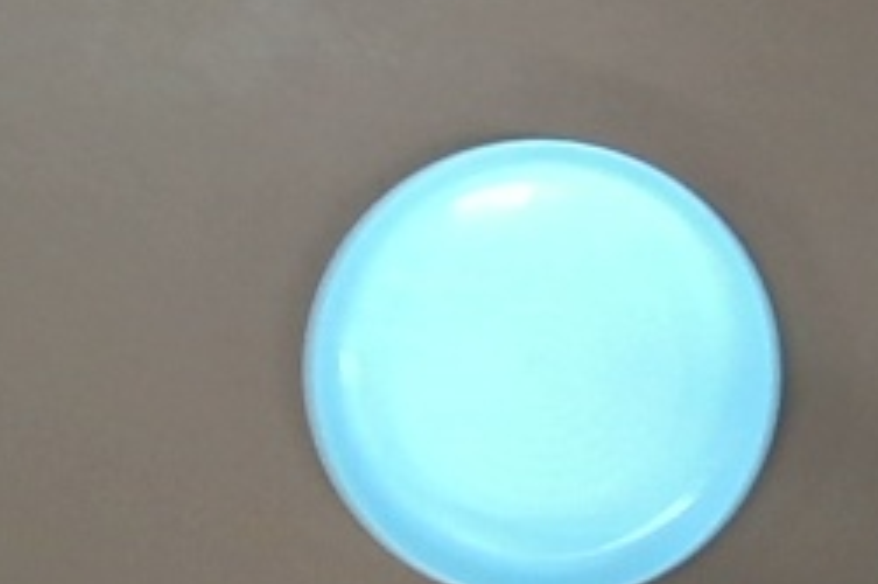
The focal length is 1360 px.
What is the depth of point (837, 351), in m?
0.546
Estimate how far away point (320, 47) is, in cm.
55.3
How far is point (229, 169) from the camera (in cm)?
56.0
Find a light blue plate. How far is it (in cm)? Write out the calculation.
Position in the image: (540, 347)
Edges: (306, 372), (778, 372)
Size in pixels = 778 − 306 = 472 px
Actual size ≈ 18.8 cm
Distance from the camera = focal length × actual size / size in pixels = 1360 × 18.8 / 472 = 54.2 cm
